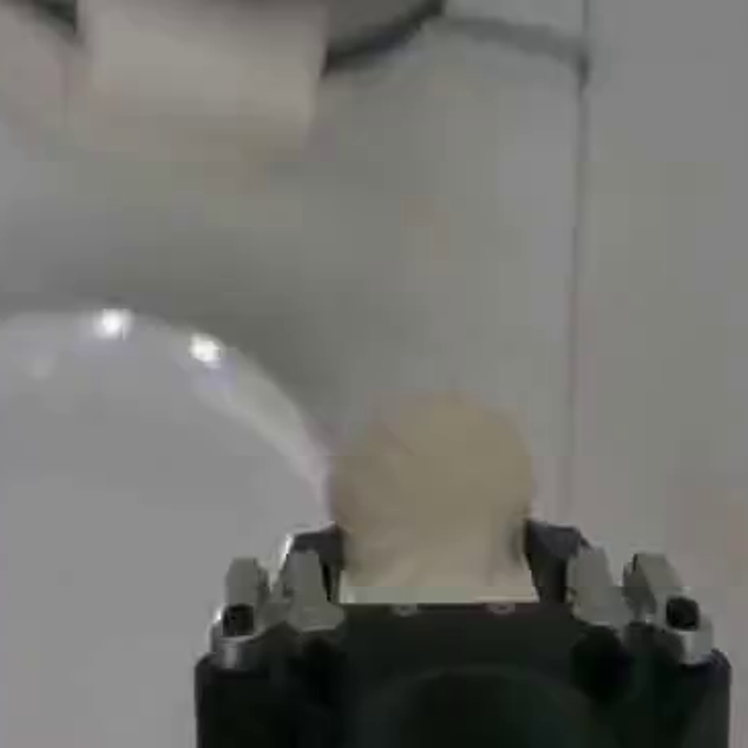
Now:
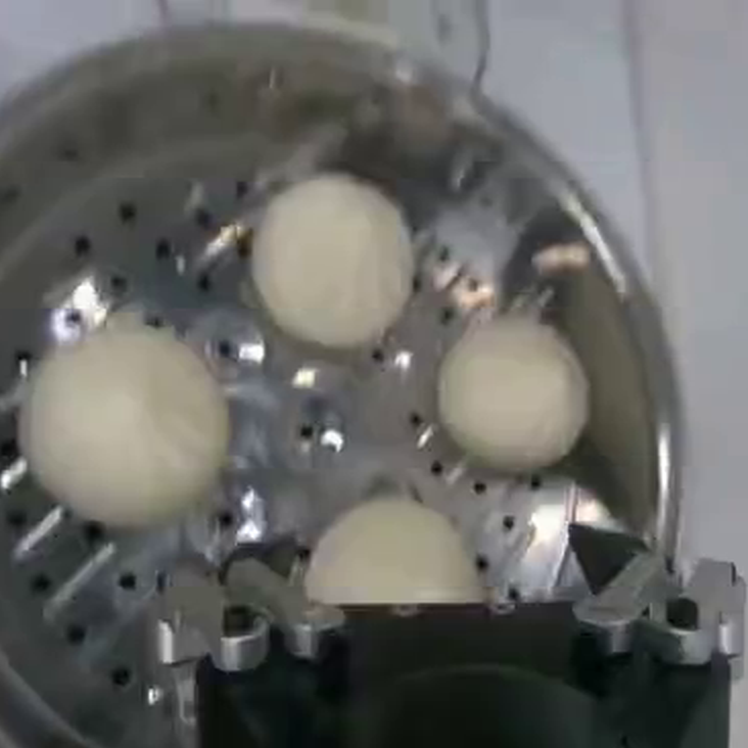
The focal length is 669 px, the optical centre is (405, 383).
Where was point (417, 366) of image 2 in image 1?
out of view
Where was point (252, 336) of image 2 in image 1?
out of view
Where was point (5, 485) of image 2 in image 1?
out of view
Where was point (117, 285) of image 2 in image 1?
out of view
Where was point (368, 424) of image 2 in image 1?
out of view
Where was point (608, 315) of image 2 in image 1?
out of view
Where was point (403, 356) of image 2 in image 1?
out of view
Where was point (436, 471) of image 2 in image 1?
out of view
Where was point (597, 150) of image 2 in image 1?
out of view
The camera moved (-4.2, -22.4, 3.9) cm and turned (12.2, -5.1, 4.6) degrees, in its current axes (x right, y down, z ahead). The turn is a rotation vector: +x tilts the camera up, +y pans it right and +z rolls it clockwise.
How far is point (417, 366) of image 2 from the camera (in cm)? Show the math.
Match in image 1: out of view, so can't triangulate
Estimated depth ≈ 32.3 cm
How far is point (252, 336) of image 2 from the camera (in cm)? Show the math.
Match in image 1: out of view, so can't triangulate
Estimated depth ≈ 30.0 cm
